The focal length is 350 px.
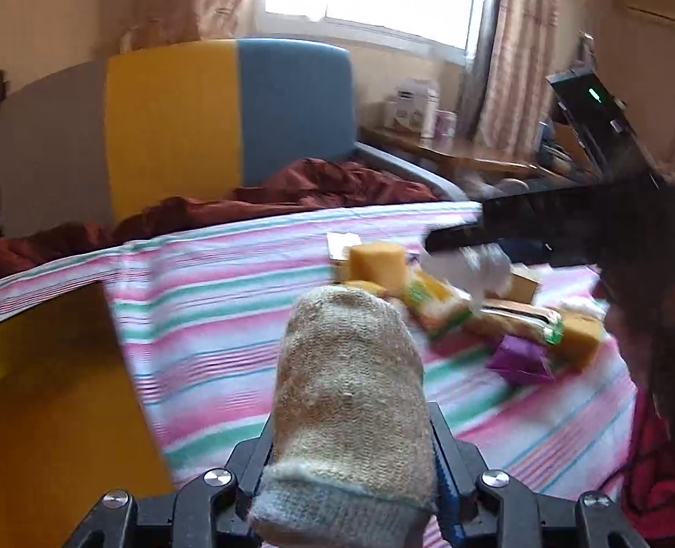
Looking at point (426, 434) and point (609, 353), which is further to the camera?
point (609, 353)

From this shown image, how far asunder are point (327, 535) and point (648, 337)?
0.170 metres

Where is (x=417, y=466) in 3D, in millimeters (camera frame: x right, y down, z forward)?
(18, 44, 71)

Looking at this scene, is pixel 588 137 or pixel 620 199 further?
pixel 588 137

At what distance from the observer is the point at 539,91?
1401 millimetres

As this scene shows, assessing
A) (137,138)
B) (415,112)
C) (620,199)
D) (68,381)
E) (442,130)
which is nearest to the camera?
(620,199)

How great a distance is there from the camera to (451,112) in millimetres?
1568

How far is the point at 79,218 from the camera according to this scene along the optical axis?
763 mm

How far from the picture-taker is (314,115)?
3.236 ft

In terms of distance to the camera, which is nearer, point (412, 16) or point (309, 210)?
point (309, 210)

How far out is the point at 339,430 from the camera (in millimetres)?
75

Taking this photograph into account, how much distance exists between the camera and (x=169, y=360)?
0.825 feet

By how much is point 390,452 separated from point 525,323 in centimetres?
23.8

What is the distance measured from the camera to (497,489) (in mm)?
62

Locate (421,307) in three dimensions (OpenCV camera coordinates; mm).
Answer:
(77, 30, 317)

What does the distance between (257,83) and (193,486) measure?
1032 millimetres

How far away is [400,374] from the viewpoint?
3.57 inches

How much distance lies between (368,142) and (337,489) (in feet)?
4.521

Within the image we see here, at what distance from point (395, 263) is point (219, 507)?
267 millimetres

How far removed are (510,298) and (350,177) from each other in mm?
505

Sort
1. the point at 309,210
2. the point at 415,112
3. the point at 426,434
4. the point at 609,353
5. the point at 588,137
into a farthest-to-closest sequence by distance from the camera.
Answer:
the point at 415,112, the point at 309,210, the point at 609,353, the point at 588,137, the point at 426,434

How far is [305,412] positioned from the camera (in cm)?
8.1

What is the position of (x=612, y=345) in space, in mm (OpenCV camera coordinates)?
(316, 72, 307)
